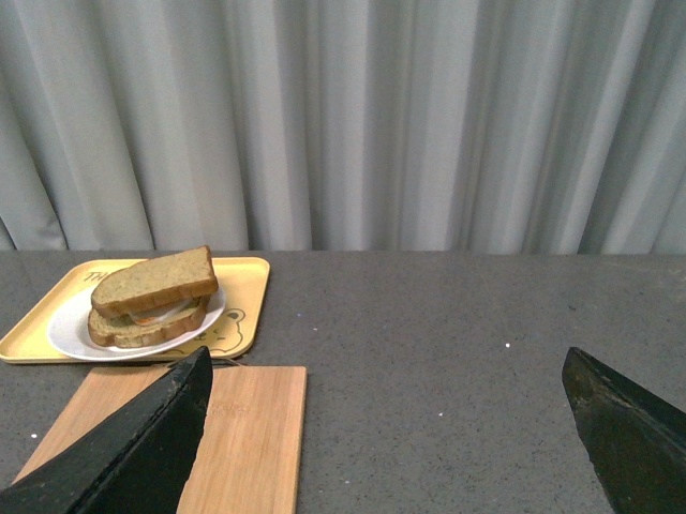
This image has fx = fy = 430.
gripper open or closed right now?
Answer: Open, fingers wide apart
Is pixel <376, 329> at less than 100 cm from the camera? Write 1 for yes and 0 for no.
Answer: 1
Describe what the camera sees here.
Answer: A dark speckled tabletop sits in front of a grey curtain, with two black gripper fingers coming in from the bottom left and right. At the left, a sandwich rests on a white dish on a yellow tray. A wooden board lies in front of the tray, partly hidden by the left finger.
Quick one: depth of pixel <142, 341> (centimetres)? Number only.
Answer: 48.5
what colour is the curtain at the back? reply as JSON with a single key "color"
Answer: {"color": "grey"}
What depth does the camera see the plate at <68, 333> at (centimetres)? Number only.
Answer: 51.0
